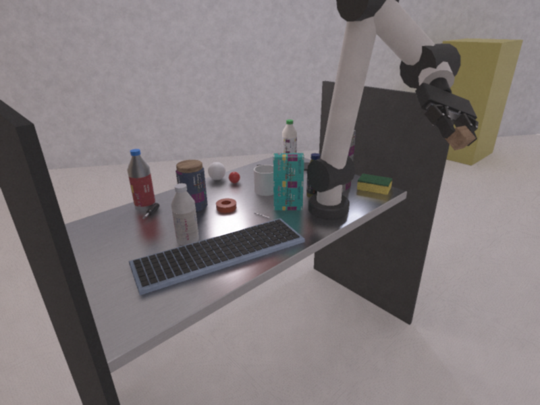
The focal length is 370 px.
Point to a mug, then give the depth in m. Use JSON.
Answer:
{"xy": [264, 179], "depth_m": 1.231}

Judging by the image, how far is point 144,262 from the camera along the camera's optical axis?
0.90 meters

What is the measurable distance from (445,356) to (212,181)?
125.4 centimetres

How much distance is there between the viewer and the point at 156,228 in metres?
1.07

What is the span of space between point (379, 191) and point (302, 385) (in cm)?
84.6

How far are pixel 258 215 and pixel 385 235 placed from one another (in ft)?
2.67

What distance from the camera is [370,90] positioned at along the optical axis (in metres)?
1.52

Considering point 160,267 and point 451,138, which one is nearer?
point 451,138

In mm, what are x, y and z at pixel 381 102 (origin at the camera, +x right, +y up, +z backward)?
(455, 411, -1504)

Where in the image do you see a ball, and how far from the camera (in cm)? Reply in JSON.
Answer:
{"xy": [217, 171], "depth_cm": 134.5}

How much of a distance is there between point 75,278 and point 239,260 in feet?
1.38

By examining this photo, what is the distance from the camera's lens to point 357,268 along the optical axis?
74.89 inches

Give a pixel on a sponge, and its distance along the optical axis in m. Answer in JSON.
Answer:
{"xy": [374, 183], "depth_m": 1.252}

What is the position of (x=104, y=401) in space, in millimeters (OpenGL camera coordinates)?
(-311, -376, -692)

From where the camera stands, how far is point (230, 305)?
1902mm

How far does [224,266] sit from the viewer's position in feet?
2.93

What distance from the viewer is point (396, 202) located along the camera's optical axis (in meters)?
1.25

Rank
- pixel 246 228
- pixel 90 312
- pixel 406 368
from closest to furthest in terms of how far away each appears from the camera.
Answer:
pixel 90 312 < pixel 246 228 < pixel 406 368

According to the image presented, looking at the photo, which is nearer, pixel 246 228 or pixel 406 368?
pixel 246 228

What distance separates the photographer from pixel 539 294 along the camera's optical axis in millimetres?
1939

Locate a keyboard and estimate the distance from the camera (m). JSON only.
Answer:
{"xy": [211, 254], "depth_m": 0.920}
